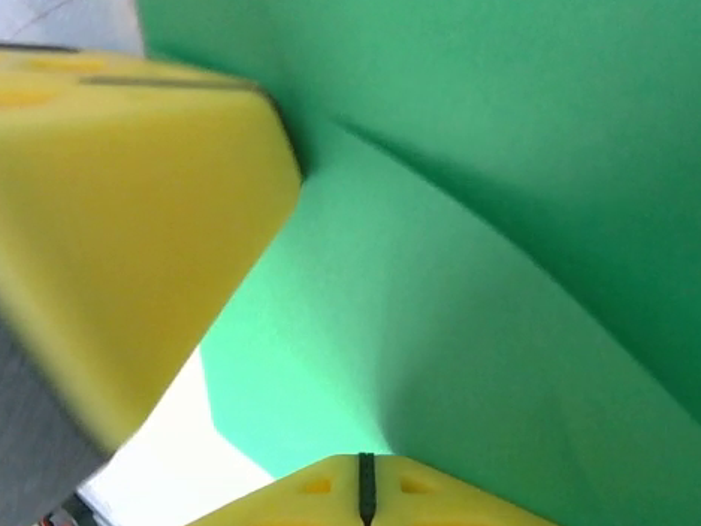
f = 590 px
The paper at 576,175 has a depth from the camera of 0.06 m.
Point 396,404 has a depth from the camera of 0.09 m.
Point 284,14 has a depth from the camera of 0.07 m.
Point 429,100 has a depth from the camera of 0.06 m.
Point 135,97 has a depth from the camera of 0.06 m.
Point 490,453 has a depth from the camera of 0.08 m.
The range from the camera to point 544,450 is 0.07 m.
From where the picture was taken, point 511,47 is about 0.05 m away.
